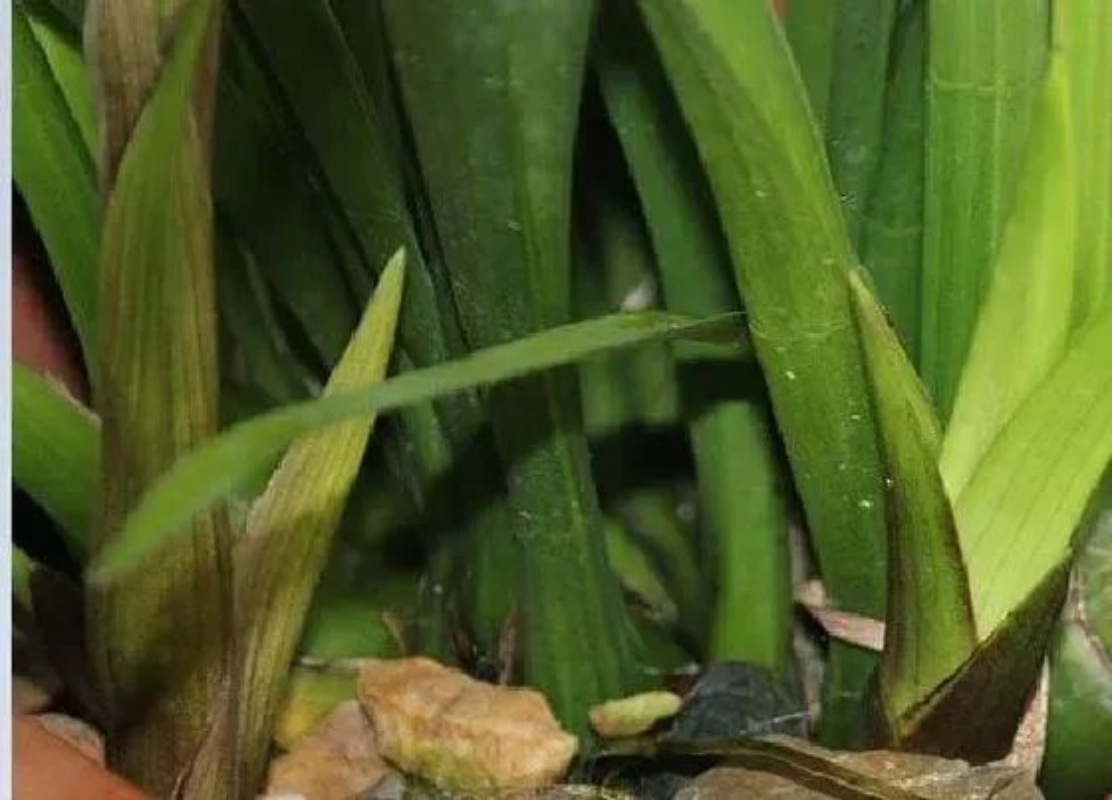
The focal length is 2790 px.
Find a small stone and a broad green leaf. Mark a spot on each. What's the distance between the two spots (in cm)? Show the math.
Small stone: pixel (463, 729), depth ~ 28.8 cm
Broad green leaf: pixel (388, 396), depth ~ 24.1 cm
Gap in the image plane ~ 3.5 cm
Depth gap = 28.8 - 24.1 = 4.7 cm
Distance = sqrt(gap in the image plane**2 + depth gap**2) = sqrt(3.5**2 + 4.7**2) = 5.9 cm
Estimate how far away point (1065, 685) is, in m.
0.281
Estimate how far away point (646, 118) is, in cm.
29.6
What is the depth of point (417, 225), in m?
0.293
